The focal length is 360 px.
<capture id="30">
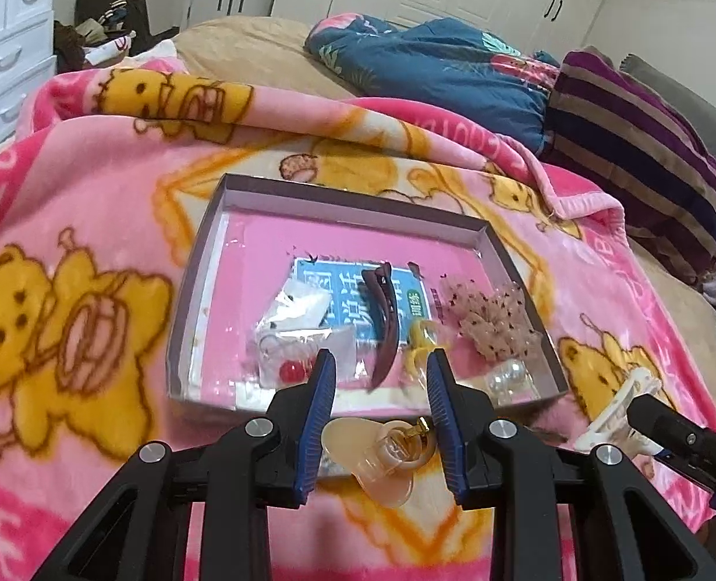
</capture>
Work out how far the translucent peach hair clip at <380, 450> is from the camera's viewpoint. Somewhere near 4.3 inches.
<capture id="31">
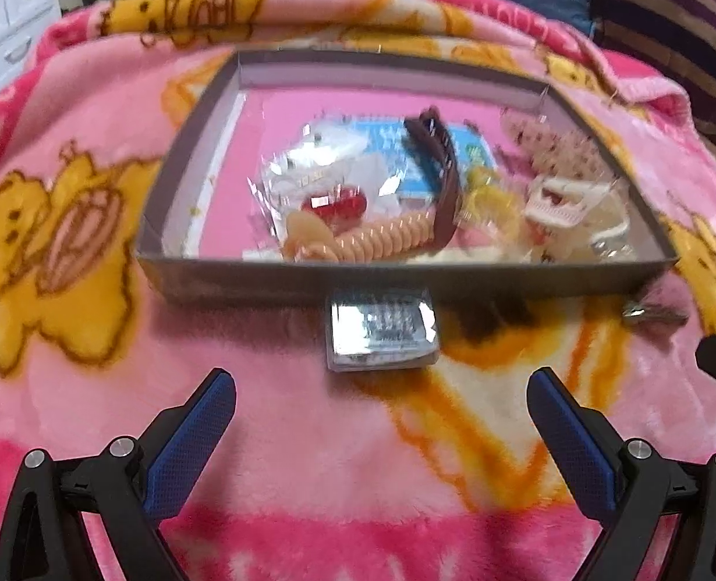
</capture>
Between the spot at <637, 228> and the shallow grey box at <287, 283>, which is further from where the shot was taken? Farther: the spot at <637, 228>
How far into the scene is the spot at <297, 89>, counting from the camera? Estimated at 10.7 inches.
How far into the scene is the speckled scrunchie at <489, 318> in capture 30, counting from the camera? The depth is 12.2 inches.
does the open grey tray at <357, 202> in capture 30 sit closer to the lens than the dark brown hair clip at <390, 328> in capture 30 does nope
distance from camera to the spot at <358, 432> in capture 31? Roughly 5.4 inches.
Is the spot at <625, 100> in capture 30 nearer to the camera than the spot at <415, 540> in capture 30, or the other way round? The spot at <415, 540> in capture 30 is nearer the lens.
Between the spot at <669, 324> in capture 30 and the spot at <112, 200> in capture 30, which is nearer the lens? That would be the spot at <112, 200> in capture 30.
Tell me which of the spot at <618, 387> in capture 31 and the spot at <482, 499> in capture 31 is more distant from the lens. Farther: the spot at <618, 387> in capture 31
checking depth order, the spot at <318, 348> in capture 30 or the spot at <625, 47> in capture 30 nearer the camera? The spot at <318, 348> in capture 30, I think.
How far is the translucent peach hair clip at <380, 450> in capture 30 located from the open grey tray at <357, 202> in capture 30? Close to 11.6 inches.
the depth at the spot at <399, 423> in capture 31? Close to 5.5 inches.
